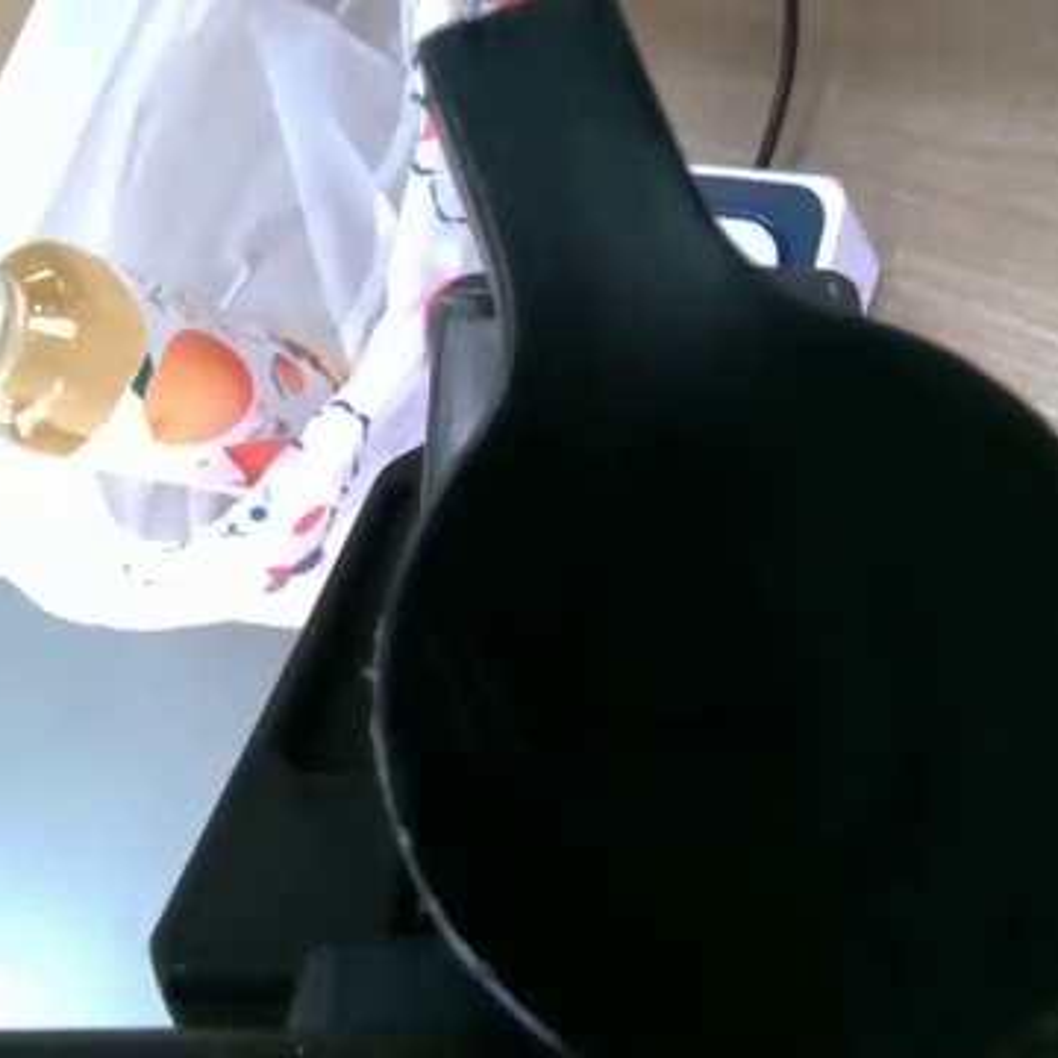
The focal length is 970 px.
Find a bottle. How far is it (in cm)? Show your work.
Pixel: (45, 336)
Edge pixels: (46, 455), (126, 278)
Span in pixels = sqrt((126 - 46)**2 + (455 - 278)**2) = 194 px
Real span ~ 6.0 cm
Distance from the camera = focal length * real span / span in pixels = 970 * 6.0 / 194 = 30.0 cm
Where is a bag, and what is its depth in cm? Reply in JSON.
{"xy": [210, 177], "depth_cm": 43.3}
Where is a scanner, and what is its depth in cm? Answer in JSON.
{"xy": [803, 224], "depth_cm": 25.4}
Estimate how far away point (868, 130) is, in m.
0.316
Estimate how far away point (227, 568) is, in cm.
31.8
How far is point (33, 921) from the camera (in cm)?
141.0
